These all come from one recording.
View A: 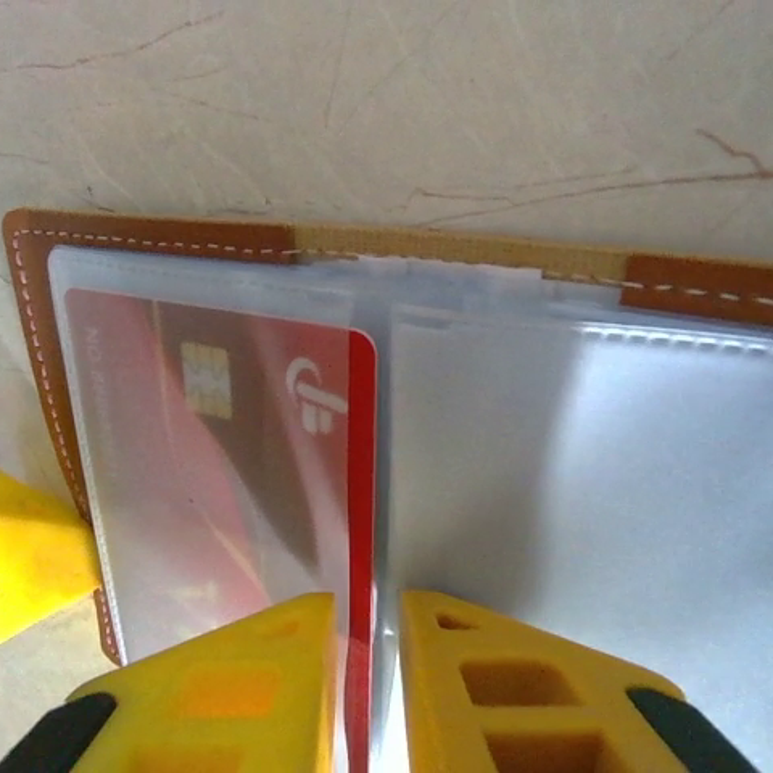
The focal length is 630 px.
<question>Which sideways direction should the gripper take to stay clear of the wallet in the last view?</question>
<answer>left</answer>
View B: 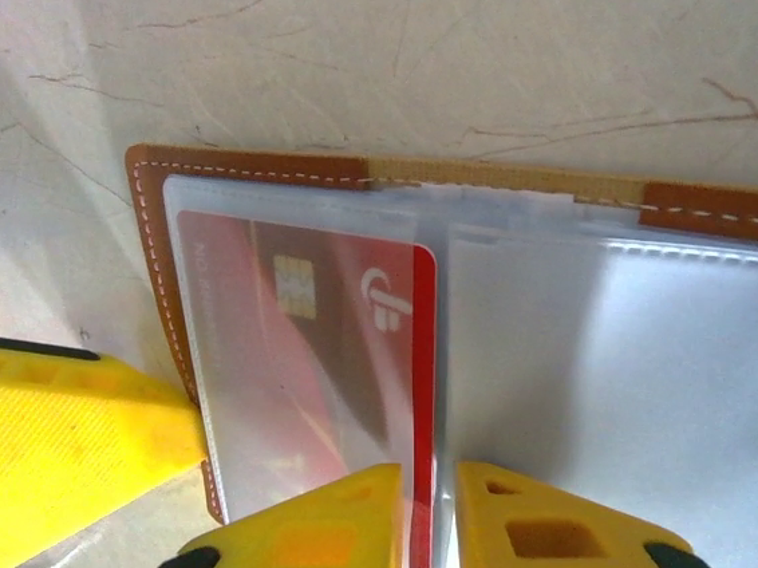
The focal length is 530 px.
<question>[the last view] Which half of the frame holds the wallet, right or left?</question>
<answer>right</answer>
